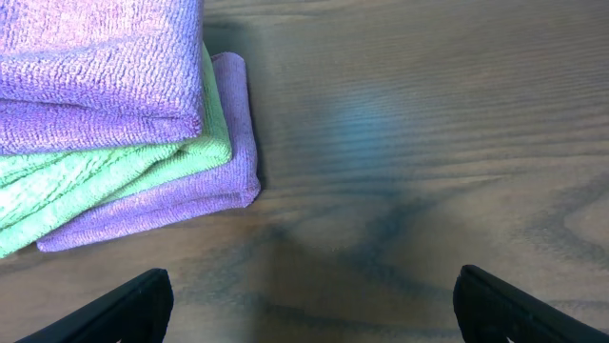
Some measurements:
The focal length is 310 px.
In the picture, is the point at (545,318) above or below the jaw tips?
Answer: In the picture, the point at (545,318) is below the jaw tips.
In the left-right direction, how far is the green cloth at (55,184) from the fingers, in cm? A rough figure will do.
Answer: Best guess: 13 centimetres to the left.
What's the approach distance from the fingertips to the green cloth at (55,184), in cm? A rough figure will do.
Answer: About 7 centimetres along the axis.
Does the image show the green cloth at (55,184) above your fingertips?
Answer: Yes.
